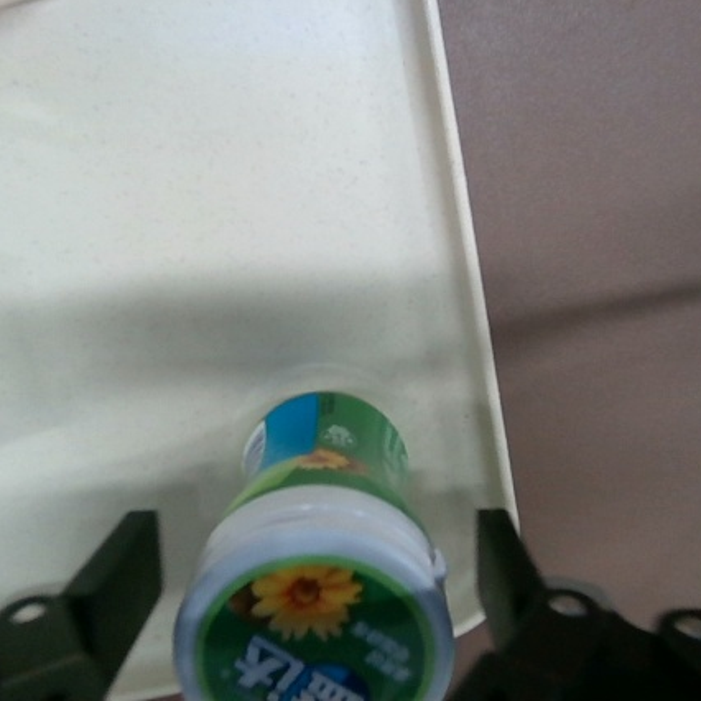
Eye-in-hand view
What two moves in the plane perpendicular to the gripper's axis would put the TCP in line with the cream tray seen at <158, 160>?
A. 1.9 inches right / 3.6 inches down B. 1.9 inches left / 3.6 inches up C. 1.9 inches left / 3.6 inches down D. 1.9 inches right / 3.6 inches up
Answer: B
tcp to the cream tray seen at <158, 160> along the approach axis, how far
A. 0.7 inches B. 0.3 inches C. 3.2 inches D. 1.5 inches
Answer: D
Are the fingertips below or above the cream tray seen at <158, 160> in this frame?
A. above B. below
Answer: B
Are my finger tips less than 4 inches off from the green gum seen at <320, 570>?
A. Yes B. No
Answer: A
